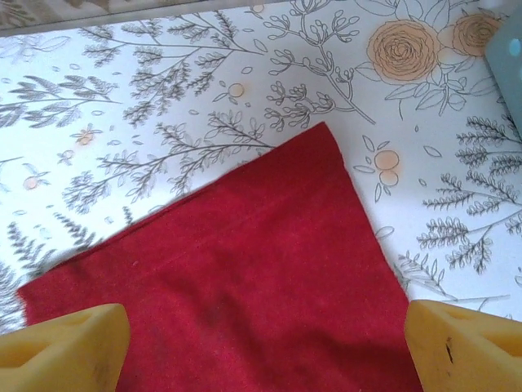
Give me the depth of the red cloth at pixel 256,286.
Answer: Approximately 6.4 in.
